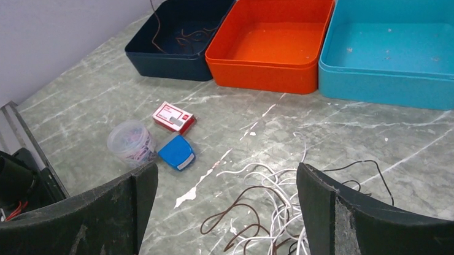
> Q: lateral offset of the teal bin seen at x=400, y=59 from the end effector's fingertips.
right: 25.9 cm
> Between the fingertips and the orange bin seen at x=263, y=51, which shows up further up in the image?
the orange bin seen at x=263, y=51
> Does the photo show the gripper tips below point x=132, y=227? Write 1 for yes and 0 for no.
0
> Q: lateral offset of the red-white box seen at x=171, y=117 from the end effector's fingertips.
left: 10.2 cm
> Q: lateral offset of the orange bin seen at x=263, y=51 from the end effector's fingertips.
right: 5.4 cm
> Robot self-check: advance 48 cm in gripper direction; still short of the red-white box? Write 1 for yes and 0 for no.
0
